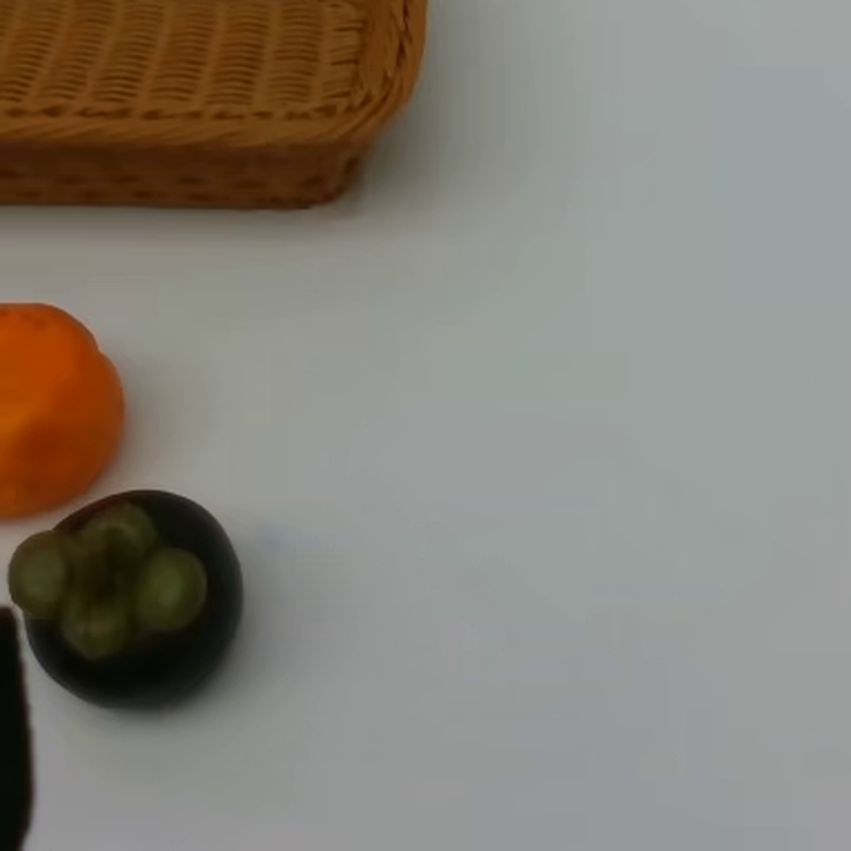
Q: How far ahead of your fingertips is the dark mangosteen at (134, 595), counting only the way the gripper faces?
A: 220 mm
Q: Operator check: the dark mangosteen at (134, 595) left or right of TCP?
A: left
